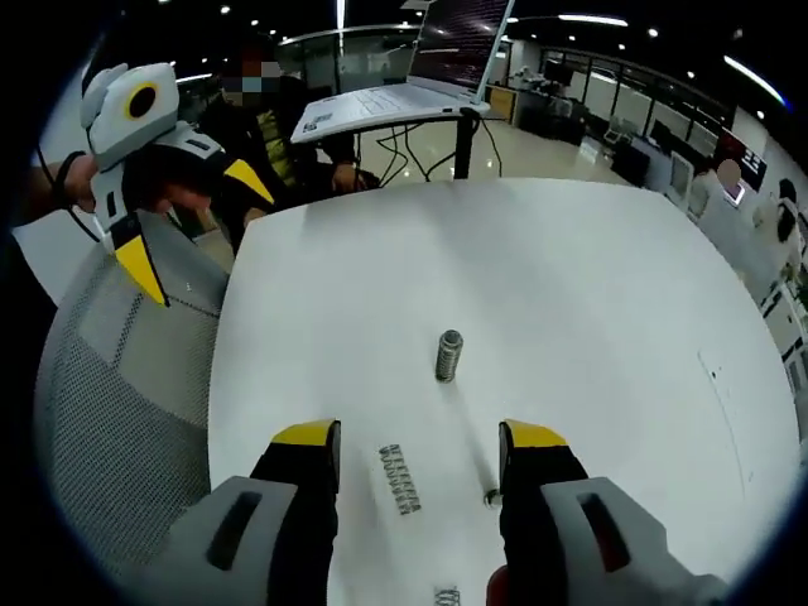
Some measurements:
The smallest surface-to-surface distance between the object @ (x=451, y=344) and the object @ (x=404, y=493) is 6.2 cm.
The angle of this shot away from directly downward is 39 deg.
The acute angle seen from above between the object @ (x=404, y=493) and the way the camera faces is 15 deg.
